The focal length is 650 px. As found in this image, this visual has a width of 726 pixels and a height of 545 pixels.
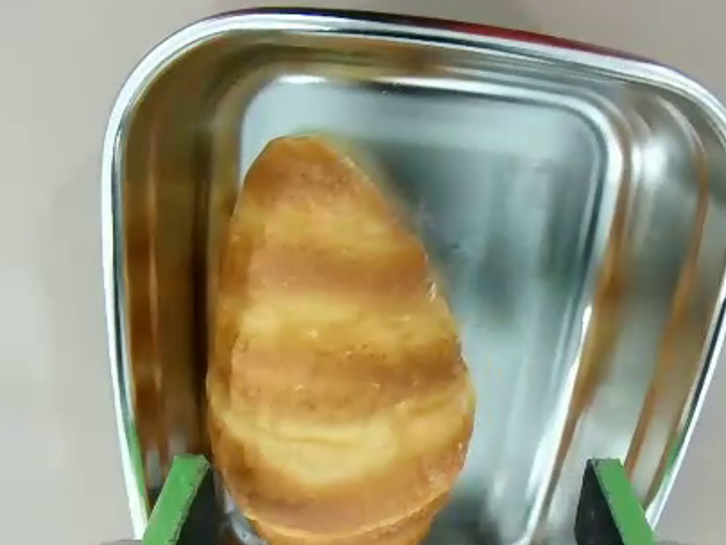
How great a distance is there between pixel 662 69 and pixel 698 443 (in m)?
0.15

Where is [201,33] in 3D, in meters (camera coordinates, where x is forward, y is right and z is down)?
(0.104, -0.028, -0.041)

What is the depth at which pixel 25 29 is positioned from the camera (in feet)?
0.50

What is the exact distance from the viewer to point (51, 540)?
0.22m

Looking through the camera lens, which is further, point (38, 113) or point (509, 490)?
point (509, 490)

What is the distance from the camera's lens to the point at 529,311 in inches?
6.95

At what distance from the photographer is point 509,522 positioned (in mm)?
202

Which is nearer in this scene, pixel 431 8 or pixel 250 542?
pixel 431 8

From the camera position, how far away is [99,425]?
0.20 m

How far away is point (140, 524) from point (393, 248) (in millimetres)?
91

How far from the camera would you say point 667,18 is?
0.15 meters

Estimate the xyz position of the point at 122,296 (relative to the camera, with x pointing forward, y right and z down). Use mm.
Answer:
(126, -49, 5)

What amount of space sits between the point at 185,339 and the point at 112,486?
0.275 feet

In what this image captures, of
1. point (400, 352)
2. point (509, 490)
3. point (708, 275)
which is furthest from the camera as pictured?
point (509, 490)

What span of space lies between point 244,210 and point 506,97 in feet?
0.23

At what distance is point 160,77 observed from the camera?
107 mm

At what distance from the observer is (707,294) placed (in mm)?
123

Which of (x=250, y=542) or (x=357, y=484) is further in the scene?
(x=250, y=542)

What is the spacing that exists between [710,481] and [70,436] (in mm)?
227

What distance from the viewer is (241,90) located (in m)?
0.15

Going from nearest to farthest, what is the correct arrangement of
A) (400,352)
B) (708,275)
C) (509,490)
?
(708,275) < (400,352) < (509,490)

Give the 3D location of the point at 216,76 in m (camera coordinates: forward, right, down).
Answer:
(0.141, -0.034, -0.045)

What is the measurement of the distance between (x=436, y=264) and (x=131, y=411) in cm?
8.7
